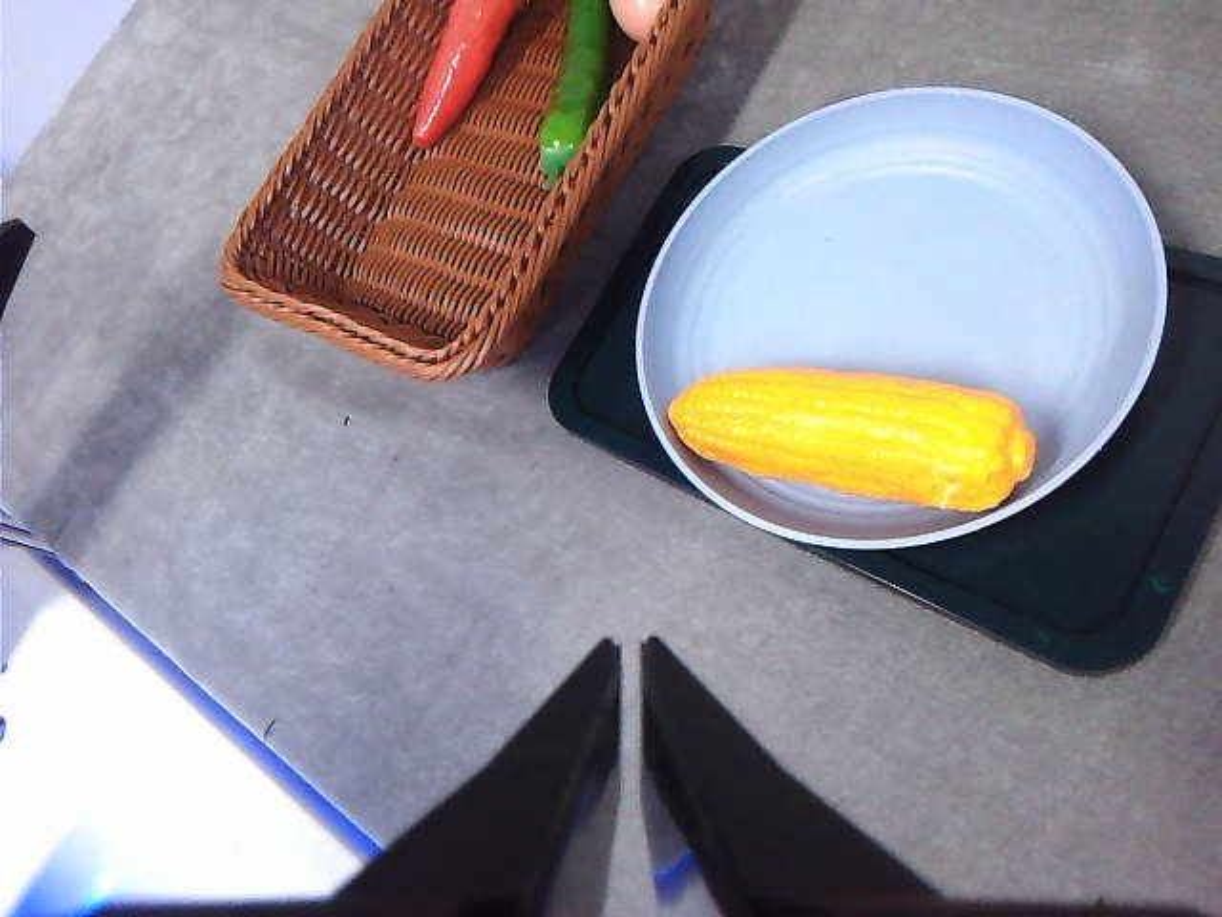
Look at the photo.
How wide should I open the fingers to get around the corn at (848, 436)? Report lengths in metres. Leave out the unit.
0.044
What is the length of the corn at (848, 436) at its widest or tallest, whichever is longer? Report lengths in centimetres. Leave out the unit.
13.4
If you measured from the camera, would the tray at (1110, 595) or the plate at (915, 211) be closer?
tray
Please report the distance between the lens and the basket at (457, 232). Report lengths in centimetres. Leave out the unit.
46.2
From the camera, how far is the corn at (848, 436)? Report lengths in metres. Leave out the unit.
0.304
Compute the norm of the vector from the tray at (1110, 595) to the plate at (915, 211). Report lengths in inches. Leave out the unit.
6.8
